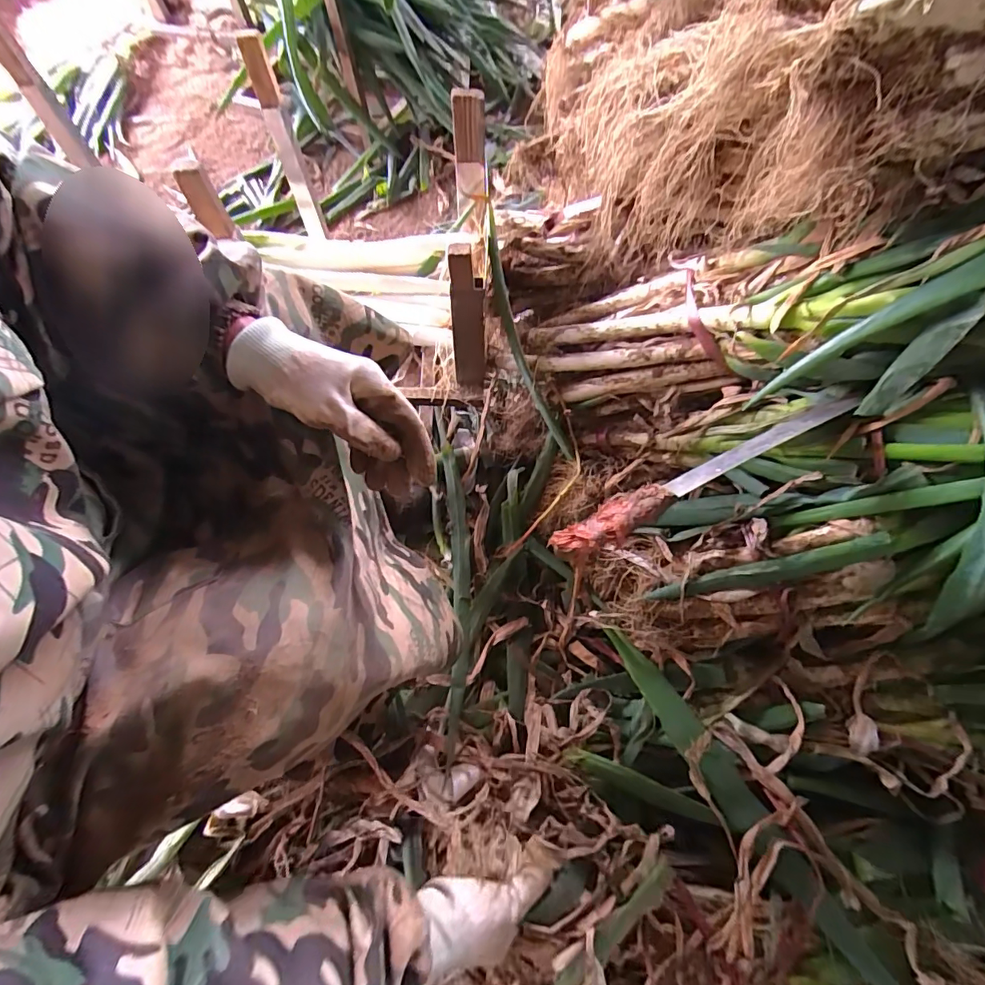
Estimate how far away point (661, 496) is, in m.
0.470
